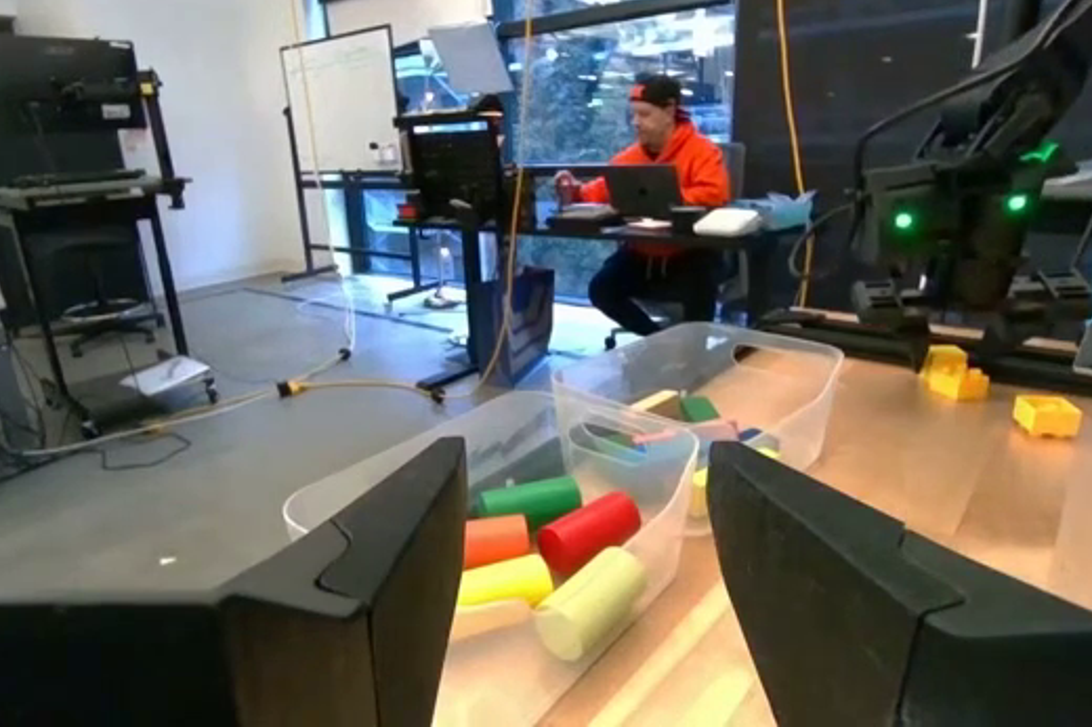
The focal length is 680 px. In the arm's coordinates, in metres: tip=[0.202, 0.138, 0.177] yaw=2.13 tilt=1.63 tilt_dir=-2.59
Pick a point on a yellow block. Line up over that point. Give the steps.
Yellow block: at (584, 610)
Spot straight below the gripper: below the picture
Gap right in the picture ≈ 0.016 m
Gap up in the picture ≈ 0.175 m
Picture right, in the arm's axes = (cos(yaw), sin(yaw)) = (cos(2.13), sin(2.13)) = (-0.531, 0.848)
Picture up, in the arm's axes = (-sin(yaw), cos(yaw)) = (-0.848, -0.531)
Move = gap right * picture right + gap up * picture up = 0.016 * (-0.531, 0.848) + 0.175 * (-0.848, -0.531) = (-0.157, -0.079) m
Goal = tip + move = (0.202, 0.138) + (-0.157, -0.079) = (0.045, 0.059) m
Length of the move = sqrt((-0.157)^2 + (-0.079)^2) = 0.176 m
Already lined up (within 0.02 m)? 0.176 >= 0.02, so no
